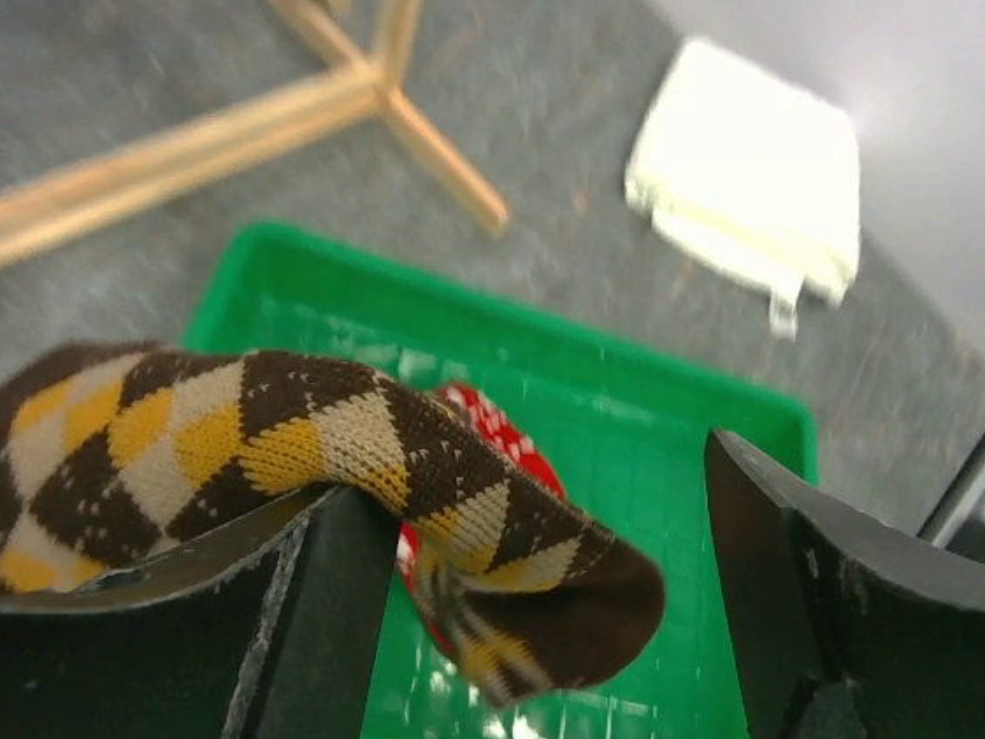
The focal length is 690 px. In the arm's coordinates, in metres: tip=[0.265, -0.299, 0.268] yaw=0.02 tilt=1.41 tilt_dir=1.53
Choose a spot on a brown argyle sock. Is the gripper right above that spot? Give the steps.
Brown argyle sock: at (325, 450)
Spot straight below the gripper: (393, 627)
Gap right in the image ≈ -0.047 m
Gap up in the image ≈ -0.015 m, ignoring height (the point only appears above the landing spot because of the viewpoint)
Image right, in the arm's axes = (cos(yaw), sin(yaw)) = (cos(0.02), sin(0.02)) = (1.000, 0.020)
Image up, in the arm's axes = (-sin(yaw), cos(yaw)) = (-0.020, 1.000)
Move = gap right × image right + gap up × image up = -0.047 × (1.000, 0.020) + (-0.015) × (-0.020, 1.000) = (-0.047, -0.016) m
New position = tip + move = (0.265, -0.299) + (-0.047, -0.016) = (0.218, -0.315) m
Distance to move = √((-0.047)² + (-0.016)²) = 0.050 m
Lined up (within 0.02 m)? 0.050 ≥ 0.02, so no
